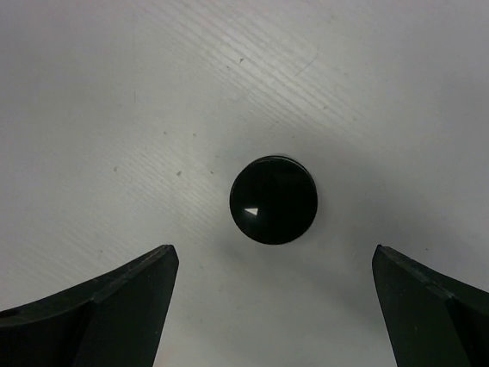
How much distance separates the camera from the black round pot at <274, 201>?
17.2 cm
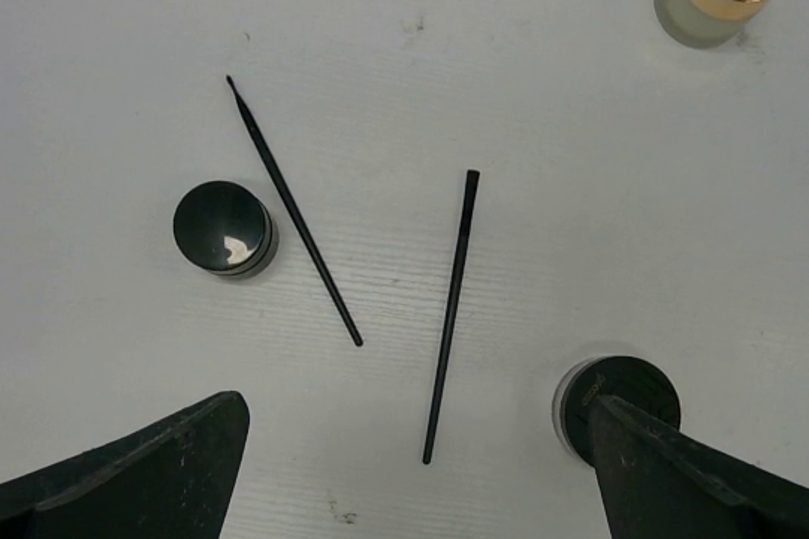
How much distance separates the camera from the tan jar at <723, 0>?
29.6 cm
